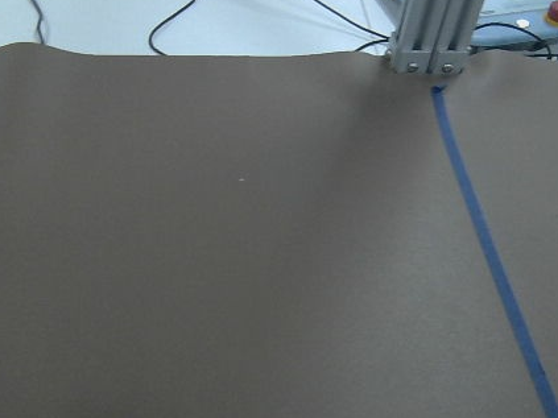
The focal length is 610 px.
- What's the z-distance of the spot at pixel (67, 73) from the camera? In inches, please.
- 20.6 inches or so.
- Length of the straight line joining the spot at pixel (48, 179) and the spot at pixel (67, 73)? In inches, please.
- About 4.9 inches.
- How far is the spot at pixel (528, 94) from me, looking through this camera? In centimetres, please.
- 54.3 centimetres.
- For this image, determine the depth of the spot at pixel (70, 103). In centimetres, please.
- Roughly 49.7 centimetres from the viewpoint.
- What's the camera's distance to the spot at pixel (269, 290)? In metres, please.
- The camera is 0.388 metres from the spot at pixel (269, 290).
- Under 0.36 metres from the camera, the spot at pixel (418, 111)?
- no
